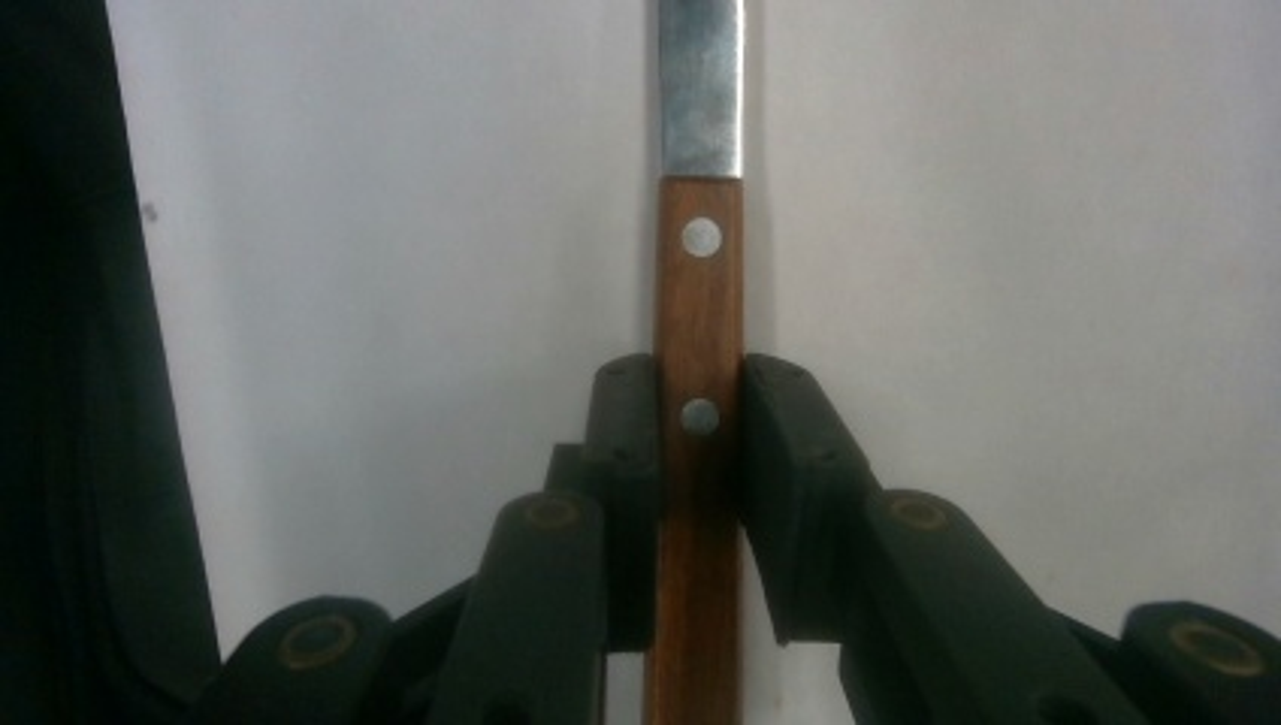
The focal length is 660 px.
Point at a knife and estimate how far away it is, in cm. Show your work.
Location: (696, 303)
Endpoints: (656, 362), (738, 362)
Size in pixels = 738 − 656 = 82 px
Actual size ≈ 1.1 cm
Depth = focal length × actual size ÷ size in pixels = 660 × 1.1 ÷ 82 = 8.9 cm
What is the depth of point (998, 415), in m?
0.114
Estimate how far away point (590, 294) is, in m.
0.115
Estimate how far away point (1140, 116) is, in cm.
10.8
